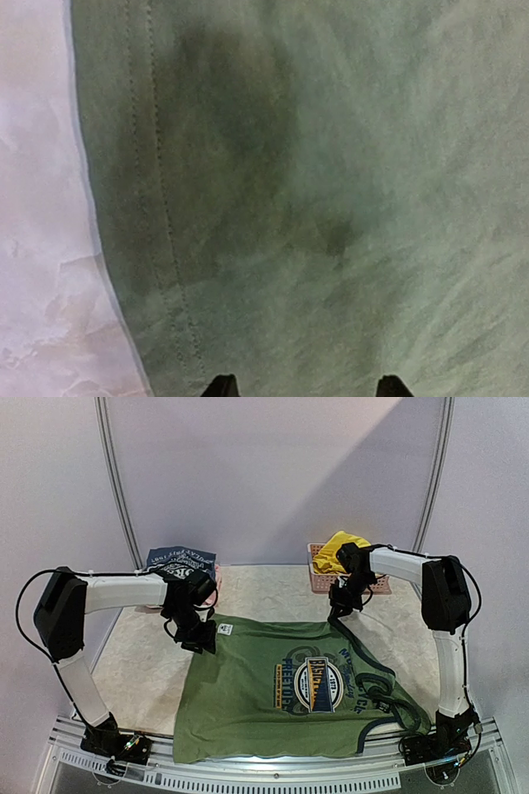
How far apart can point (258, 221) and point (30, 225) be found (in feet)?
0.247

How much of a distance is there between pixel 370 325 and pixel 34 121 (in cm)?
13.1

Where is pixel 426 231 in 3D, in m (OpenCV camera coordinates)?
(0.053, 0.011, 0.125)

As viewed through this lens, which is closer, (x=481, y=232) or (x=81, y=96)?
(x=81, y=96)

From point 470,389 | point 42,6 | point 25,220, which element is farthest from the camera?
point 470,389

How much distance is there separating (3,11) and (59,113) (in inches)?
1.47

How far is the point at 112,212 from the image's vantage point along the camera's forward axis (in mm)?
117

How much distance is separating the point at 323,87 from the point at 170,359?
0.351ft

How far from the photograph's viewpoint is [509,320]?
0.143 m

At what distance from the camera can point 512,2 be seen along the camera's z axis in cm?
10.1

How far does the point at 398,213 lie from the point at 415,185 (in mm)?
11

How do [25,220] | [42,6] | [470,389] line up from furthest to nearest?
[470,389] → [25,220] → [42,6]

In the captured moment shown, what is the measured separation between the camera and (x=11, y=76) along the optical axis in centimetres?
10.1

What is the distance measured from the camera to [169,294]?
0.417 feet

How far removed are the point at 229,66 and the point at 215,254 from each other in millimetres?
56

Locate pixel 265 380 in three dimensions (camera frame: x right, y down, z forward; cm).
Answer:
(-0.1, 6.9, 14.2)

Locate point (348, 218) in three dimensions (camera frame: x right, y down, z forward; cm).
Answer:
(2.6, 0.6, 12.2)

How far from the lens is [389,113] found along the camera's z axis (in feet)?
0.367

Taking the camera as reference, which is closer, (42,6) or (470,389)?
(42,6)

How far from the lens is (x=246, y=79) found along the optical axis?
0.106 m

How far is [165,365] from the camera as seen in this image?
0.137m

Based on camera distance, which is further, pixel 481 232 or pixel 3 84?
pixel 481 232

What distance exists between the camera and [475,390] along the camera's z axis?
156 millimetres
